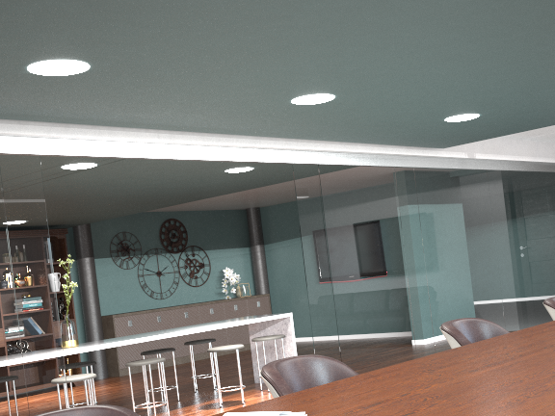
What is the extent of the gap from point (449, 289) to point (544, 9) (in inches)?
173

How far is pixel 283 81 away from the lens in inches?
170

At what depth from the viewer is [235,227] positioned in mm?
13871

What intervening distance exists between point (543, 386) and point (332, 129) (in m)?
3.92

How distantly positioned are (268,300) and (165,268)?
1.83 m

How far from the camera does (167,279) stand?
12.7 metres

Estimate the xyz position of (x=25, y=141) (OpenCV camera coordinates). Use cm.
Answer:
(-133, -35, 475)

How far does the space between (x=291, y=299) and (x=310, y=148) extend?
7578 mm

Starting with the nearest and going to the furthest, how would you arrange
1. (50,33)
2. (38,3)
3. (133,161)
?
(38,3), (50,33), (133,161)

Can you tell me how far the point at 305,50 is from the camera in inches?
149

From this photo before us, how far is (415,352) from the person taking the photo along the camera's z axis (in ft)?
23.2

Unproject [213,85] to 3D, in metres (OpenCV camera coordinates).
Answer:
(-0.31, -0.59, 4.26)

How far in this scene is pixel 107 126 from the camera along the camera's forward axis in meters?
5.05

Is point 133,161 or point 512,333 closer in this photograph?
point 512,333

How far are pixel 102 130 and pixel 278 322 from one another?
13.2 feet

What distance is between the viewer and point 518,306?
8.45 m

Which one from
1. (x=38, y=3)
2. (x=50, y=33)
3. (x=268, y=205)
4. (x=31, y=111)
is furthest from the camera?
(x=268, y=205)

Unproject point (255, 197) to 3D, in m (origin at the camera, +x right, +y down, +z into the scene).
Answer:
(-0.30, -0.14, 12.30)

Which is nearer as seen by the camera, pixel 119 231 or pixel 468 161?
pixel 468 161

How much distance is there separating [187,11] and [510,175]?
6.20 meters

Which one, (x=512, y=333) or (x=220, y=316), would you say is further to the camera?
(x=220, y=316)

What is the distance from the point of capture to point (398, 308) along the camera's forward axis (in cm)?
697

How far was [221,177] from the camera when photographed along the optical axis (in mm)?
7952
